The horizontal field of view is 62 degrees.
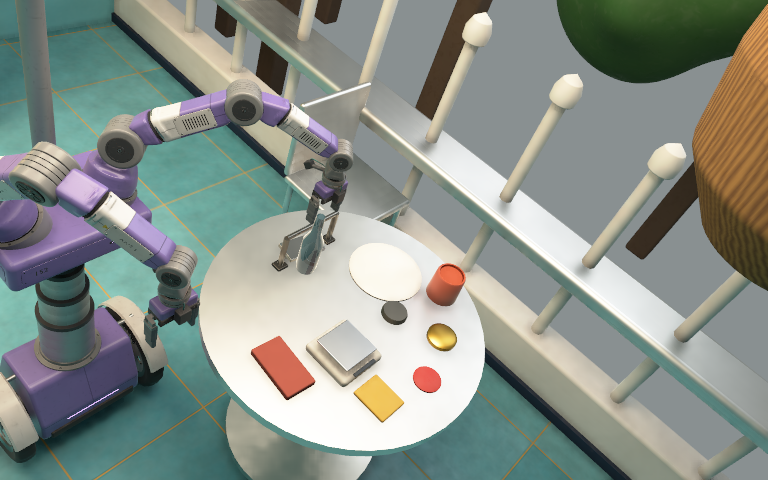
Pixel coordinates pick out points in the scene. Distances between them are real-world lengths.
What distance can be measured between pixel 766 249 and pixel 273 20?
2560 millimetres

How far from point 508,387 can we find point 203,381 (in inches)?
54.13

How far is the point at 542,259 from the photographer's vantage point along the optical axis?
8.293 ft

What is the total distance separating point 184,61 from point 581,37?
2345 mm

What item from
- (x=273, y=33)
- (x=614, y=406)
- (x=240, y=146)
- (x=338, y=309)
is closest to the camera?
(x=338, y=309)

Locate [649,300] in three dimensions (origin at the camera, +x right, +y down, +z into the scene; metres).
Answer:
(1.052, 0.240, 2.510)

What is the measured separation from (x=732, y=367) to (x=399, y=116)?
1701 millimetres

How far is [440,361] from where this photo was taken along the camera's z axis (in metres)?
1.98

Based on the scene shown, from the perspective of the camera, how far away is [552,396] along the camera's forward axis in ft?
9.33

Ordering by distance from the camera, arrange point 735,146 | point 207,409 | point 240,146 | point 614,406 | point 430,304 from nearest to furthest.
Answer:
point 735,146, point 430,304, point 207,409, point 614,406, point 240,146

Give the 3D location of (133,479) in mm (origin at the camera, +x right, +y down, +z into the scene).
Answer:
(-869, 831, 2198)

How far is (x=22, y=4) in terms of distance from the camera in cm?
125.2

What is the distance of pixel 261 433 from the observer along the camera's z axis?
2.40m

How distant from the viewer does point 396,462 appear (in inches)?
99.59

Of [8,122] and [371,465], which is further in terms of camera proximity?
[8,122]

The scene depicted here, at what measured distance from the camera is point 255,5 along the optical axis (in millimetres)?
3215

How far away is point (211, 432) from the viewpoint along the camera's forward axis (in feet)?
7.85

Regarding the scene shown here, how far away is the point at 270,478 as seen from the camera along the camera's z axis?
7.559 feet

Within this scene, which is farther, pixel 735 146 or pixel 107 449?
pixel 107 449

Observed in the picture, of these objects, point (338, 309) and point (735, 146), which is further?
point (338, 309)

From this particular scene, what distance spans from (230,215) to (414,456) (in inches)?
58.32

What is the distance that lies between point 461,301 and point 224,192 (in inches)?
63.94

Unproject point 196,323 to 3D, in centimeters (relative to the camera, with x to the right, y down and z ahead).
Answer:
(-80.0, 35.6, 270.1)
